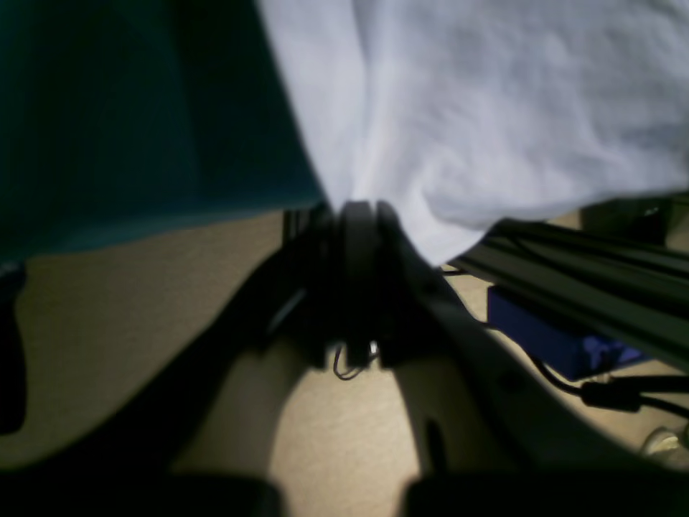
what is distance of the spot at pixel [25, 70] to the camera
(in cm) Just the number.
11.8
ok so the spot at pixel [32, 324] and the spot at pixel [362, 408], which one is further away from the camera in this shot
spot at pixel [362, 408]
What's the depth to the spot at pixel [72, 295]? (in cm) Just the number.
88.4
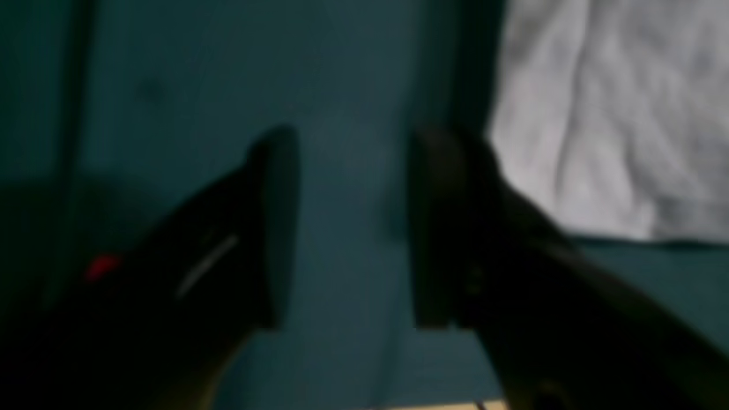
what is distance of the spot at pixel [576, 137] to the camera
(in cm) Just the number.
16.5
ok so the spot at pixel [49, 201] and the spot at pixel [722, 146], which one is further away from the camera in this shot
spot at pixel [722, 146]
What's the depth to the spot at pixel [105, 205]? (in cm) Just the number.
12.2
